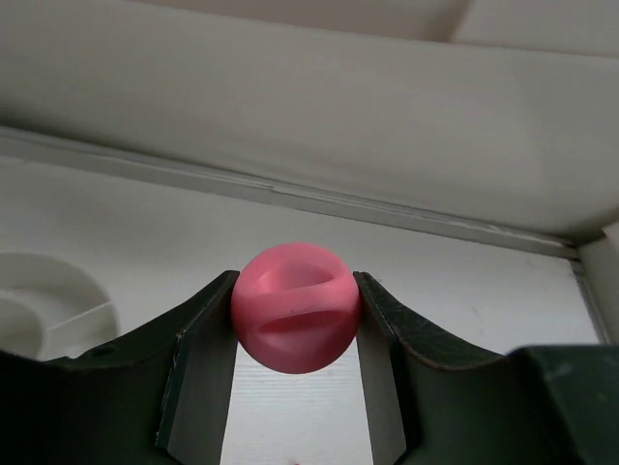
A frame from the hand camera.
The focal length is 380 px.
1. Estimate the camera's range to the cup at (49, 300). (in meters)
0.278 meters
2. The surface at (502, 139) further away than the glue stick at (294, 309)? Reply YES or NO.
YES
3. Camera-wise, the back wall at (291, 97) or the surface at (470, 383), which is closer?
The surface at (470, 383)
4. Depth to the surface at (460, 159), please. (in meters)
0.486 meters
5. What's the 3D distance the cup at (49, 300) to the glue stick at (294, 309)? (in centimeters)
25.4 centimeters
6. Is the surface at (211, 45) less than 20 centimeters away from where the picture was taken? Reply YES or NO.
NO
